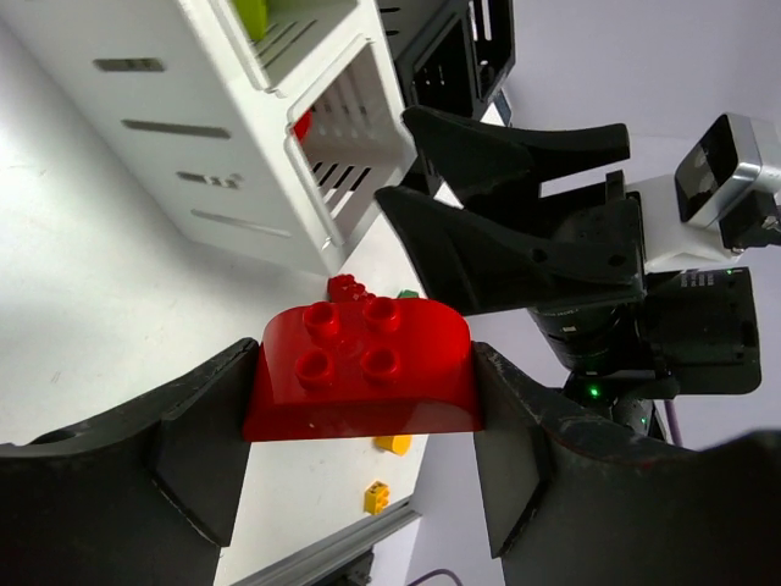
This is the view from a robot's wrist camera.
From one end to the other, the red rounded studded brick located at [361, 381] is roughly 2 in.
